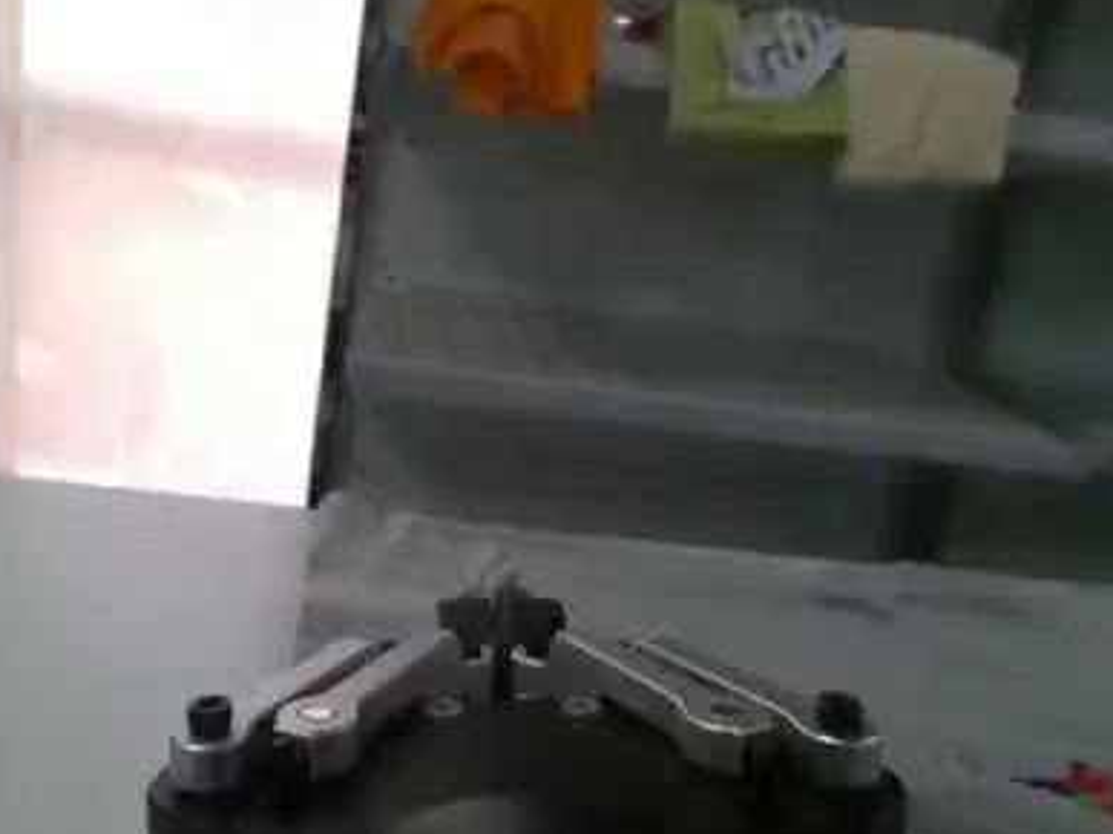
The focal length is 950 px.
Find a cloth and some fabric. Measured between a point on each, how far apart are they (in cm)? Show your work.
Cloth: at (507, 35), depth ≈ 93.1 cm
Fabric: at (930, 81), depth ≈ 99.8 cm
Difference across the image ≈ 45.3 cm
Depth difference = 99.8 − 93.1 = 6.7 cm
Distance = √(difference across the image² + depth difference²) = √(45.3² + 6.7²) = 45.8 cm
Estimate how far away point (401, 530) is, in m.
0.491
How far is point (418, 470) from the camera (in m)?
1.433
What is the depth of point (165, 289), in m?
1.585
